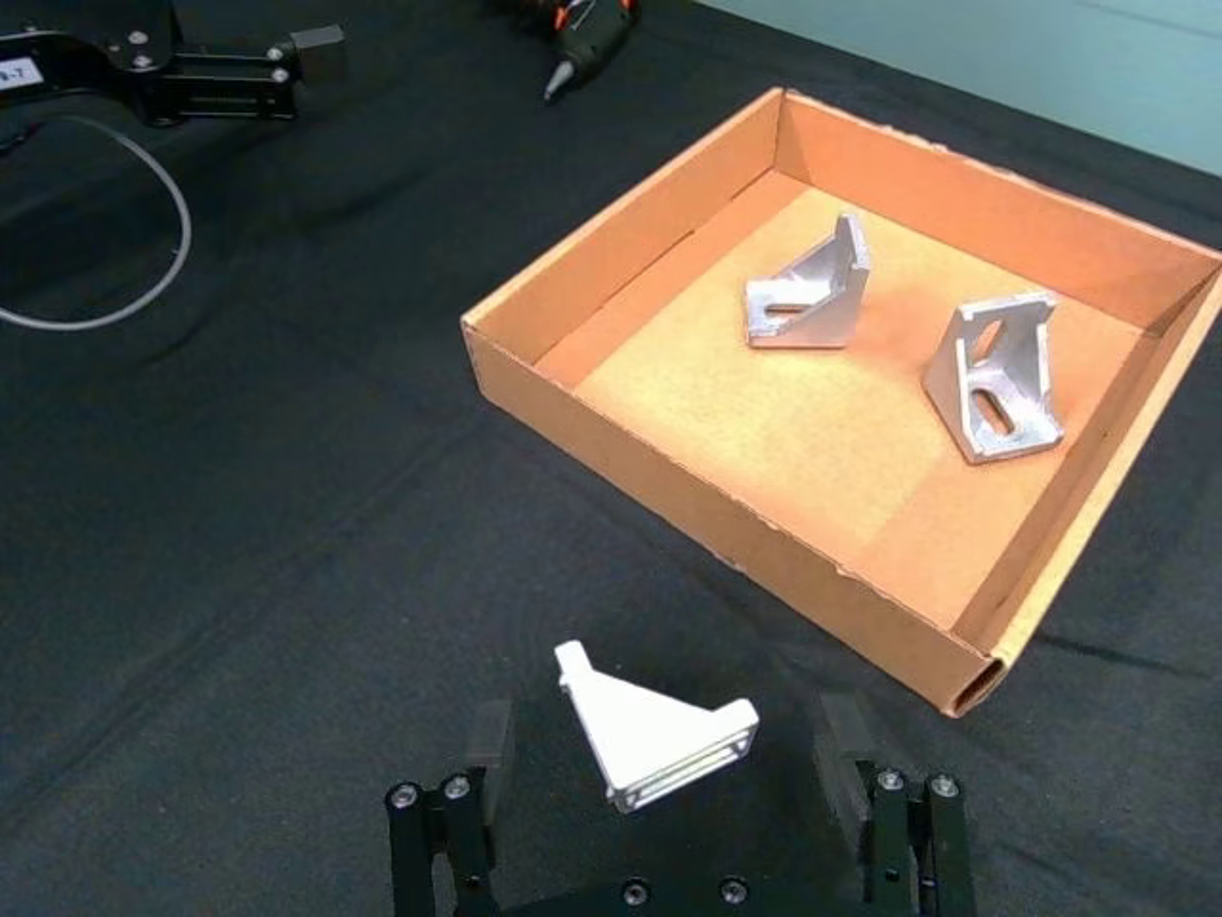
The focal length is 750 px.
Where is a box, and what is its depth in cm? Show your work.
Position in the image: (812, 467)
Edge pixels: (644, 183), (1109, 502)
Size in the image = sqrt((1109 - 644)^2 + (502 - 183)^2) = 564 px
True size ≈ 20.2 cm
Depth = focal length * true size / size in the image = 750 * 20.2 / 564 = 26.9 cm
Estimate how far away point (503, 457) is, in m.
0.28
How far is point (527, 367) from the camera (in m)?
0.25
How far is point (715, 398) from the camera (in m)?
0.29
